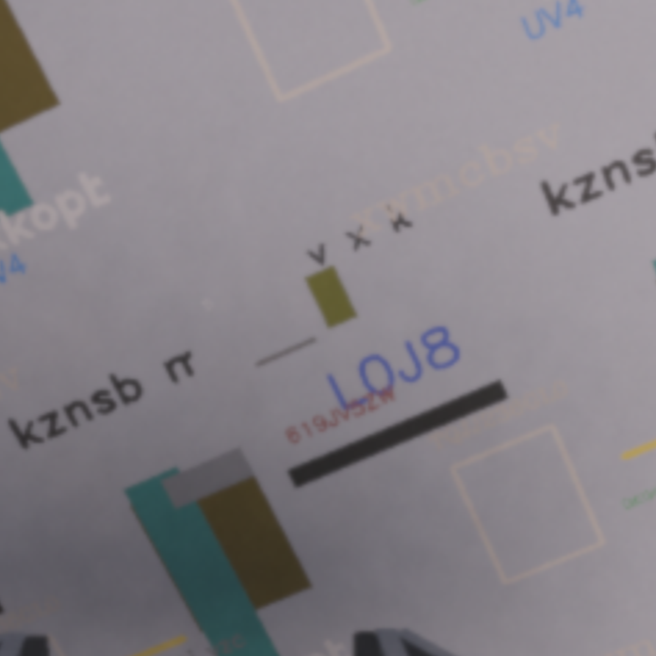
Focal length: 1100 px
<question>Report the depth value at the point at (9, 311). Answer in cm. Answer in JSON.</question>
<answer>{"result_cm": 12.5}</answer>
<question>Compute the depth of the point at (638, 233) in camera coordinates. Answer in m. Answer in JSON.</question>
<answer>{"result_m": 0.129}</answer>
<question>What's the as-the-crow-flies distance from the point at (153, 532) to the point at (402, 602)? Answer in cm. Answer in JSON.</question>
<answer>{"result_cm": 3.3}</answer>
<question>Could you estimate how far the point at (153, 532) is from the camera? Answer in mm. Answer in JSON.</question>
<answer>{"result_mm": 138}</answer>
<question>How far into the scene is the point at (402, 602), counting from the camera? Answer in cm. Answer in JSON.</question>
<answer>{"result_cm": 14.5}</answer>
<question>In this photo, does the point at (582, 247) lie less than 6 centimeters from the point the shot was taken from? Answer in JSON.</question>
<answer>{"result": false}</answer>
